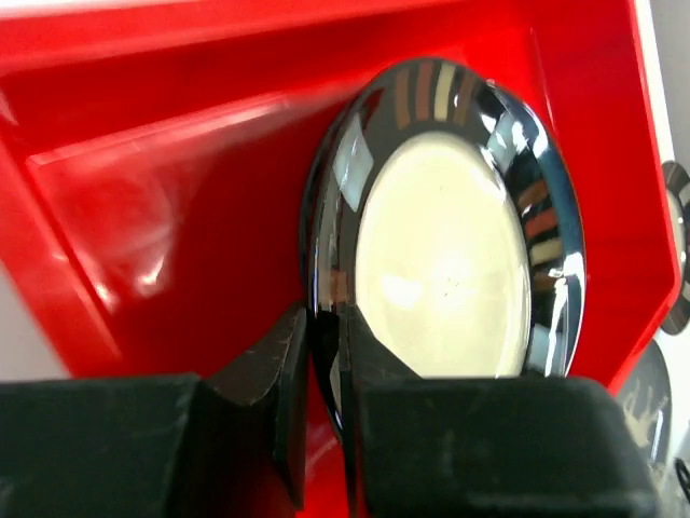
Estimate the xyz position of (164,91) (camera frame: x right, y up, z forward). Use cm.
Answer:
(-7.0, 6.4, 16.0)

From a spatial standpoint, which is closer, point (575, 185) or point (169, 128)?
point (169, 128)

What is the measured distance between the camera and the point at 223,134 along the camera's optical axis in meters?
0.20

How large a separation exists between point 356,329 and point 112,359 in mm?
71

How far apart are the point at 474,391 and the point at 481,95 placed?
22.1 cm

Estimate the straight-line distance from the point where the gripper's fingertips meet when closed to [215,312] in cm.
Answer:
7.9

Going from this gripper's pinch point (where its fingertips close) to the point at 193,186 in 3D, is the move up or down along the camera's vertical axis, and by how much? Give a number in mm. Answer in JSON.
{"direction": "up", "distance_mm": 53}

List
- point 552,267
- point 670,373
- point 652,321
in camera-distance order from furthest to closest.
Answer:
point 670,373
point 652,321
point 552,267

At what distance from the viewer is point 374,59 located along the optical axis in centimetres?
25.2

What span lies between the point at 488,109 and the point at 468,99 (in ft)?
0.05

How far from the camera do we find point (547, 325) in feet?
0.84

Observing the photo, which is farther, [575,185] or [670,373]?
[670,373]

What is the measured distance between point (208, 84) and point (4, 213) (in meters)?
0.10

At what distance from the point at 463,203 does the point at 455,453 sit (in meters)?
0.21

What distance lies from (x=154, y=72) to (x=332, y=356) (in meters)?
0.11

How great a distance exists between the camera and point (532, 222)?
0.26 m

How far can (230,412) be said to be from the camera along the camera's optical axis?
44 millimetres

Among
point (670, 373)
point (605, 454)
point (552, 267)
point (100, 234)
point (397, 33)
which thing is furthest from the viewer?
point (670, 373)

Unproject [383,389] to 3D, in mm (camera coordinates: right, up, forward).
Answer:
(3, -12, 38)

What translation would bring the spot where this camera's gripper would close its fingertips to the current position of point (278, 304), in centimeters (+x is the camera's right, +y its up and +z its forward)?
(-3.0, -0.5, 7.4)

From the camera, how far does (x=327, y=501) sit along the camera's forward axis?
235 mm

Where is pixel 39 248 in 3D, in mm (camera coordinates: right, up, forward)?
(-78, 3, 105)

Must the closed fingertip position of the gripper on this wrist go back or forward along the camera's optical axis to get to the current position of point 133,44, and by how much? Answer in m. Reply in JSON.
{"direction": "back", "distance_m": 0.033}

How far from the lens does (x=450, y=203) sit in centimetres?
22.6

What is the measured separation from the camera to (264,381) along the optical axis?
7.8cm

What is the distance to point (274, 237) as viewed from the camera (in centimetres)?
22.1

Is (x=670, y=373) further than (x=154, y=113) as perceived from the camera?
Yes
